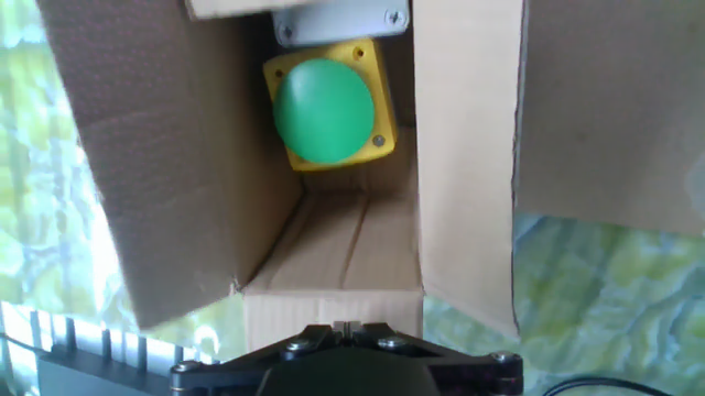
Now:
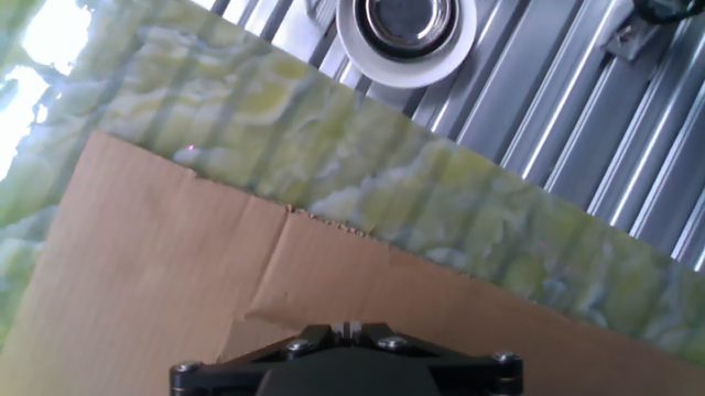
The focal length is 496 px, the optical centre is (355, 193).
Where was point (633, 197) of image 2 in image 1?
out of view
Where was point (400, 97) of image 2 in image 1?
out of view
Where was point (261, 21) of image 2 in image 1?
out of view
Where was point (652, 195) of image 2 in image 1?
out of view
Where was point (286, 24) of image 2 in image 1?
out of view
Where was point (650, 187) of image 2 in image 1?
out of view
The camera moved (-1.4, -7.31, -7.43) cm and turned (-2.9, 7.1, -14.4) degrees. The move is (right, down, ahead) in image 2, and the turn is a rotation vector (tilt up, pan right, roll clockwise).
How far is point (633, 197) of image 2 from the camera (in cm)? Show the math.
Match in image 1: out of view, so can't triangulate
Depth by eye: about 40.9 cm
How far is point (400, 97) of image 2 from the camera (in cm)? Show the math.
Match in image 1: out of view, so can't triangulate
Depth by eye: about 40.1 cm
